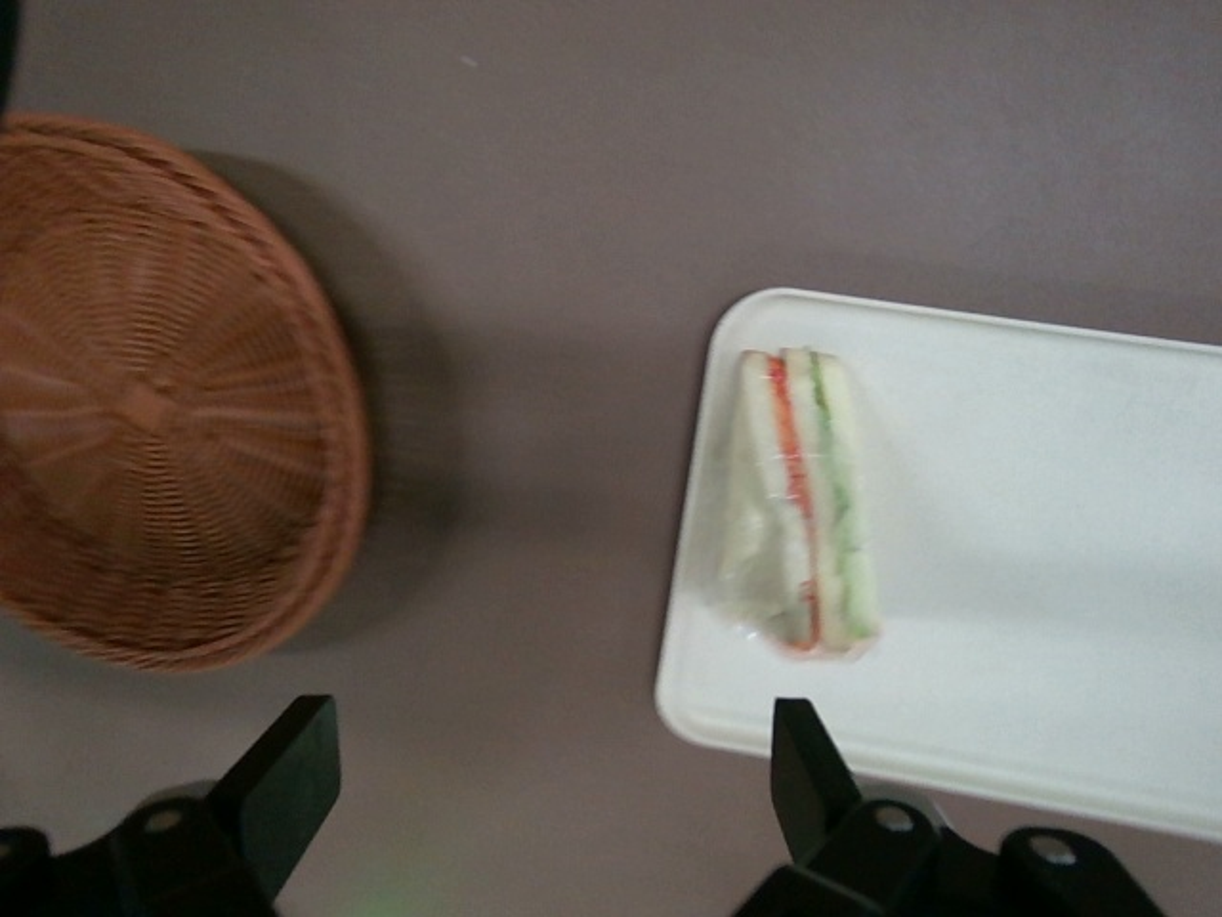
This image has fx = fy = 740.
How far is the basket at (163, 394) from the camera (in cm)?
39.6
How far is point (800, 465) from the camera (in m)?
0.342
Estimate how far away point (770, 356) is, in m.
0.373
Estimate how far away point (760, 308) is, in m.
0.368
